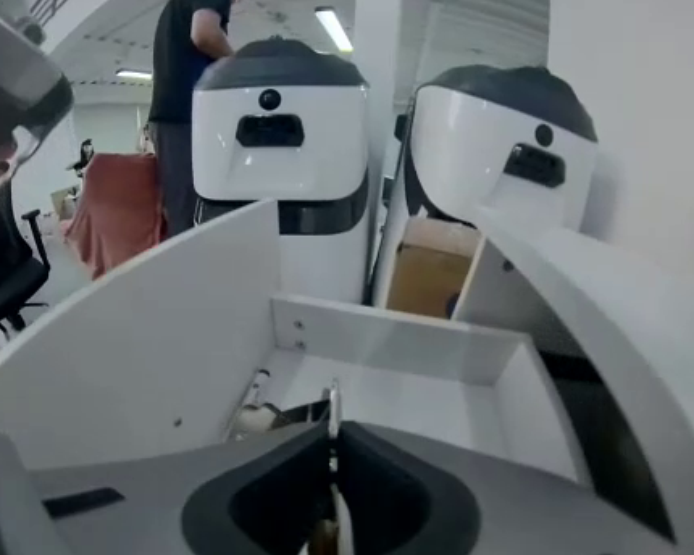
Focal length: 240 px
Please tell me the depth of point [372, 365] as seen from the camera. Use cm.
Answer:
Approximately 28.3 centimeters.
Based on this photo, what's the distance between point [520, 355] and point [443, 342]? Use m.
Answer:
They're about 0.089 meters apart.
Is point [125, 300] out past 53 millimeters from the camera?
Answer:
yes
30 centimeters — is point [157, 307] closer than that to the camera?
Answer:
yes
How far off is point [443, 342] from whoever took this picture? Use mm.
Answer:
250 millimeters, roughly.
